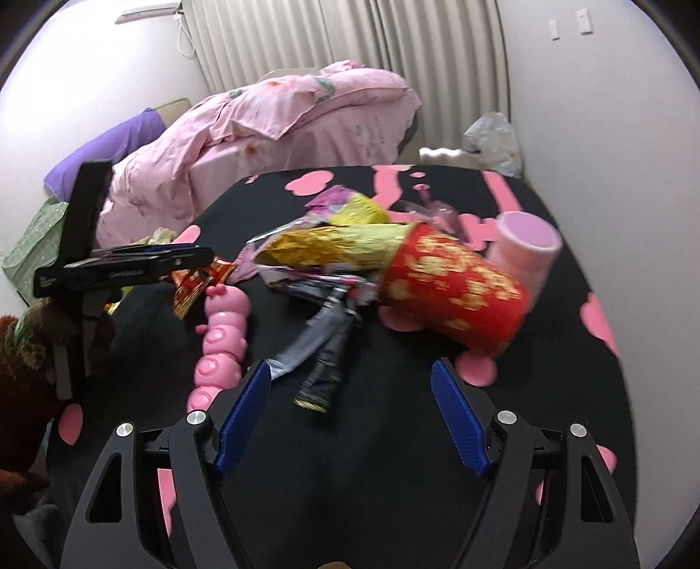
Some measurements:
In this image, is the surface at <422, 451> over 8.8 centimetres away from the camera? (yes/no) yes
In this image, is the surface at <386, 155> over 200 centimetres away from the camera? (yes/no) no
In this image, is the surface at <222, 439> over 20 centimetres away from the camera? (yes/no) no
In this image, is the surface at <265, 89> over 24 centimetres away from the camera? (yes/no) yes
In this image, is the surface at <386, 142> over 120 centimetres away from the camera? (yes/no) no
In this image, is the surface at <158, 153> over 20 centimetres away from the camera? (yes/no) yes
